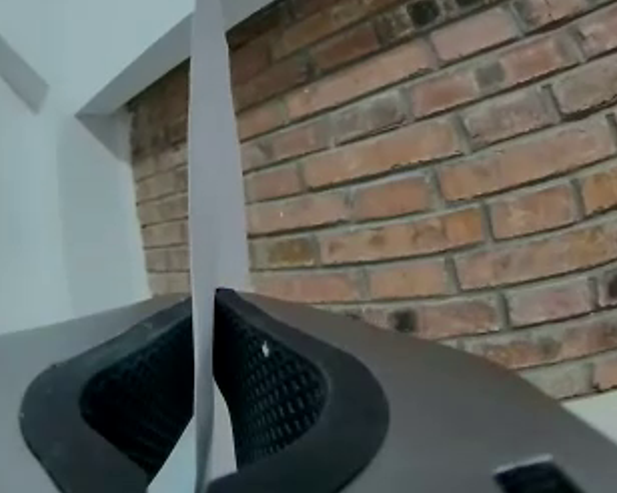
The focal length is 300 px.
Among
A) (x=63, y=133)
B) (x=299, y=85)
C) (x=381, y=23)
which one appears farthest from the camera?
(x=63, y=133)

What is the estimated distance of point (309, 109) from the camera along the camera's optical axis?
0.456 metres

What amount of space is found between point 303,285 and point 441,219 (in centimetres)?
23.3

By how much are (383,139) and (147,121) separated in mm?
562

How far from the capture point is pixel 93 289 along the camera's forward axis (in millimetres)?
605

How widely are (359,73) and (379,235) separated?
0.238 metres

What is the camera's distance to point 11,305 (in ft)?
1.717

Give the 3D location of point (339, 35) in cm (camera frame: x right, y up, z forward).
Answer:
(6.7, 31.6, 40.5)

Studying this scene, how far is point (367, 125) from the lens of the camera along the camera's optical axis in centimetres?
42.7

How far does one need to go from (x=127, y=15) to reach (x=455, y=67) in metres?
0.590

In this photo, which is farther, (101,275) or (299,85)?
(101,275)

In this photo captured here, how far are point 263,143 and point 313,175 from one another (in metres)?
0.110

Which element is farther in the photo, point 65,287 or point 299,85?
point 65,287

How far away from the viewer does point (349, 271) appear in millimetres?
486

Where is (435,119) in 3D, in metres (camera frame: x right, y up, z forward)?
(0.178, 0.157, 0.389)

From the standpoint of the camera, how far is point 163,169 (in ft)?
2.063

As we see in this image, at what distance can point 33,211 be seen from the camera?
564 mm

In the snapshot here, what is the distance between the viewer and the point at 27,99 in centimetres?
50.2

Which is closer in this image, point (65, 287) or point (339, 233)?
point (339, 233)

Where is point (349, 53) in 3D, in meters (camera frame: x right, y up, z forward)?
(0.078, 0.282, 0.408)

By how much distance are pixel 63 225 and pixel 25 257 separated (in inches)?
6.38

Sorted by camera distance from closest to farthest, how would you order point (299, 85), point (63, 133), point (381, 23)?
point (381, 23) < point (299, 85) < point (63, 133)

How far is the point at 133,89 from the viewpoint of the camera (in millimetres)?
521
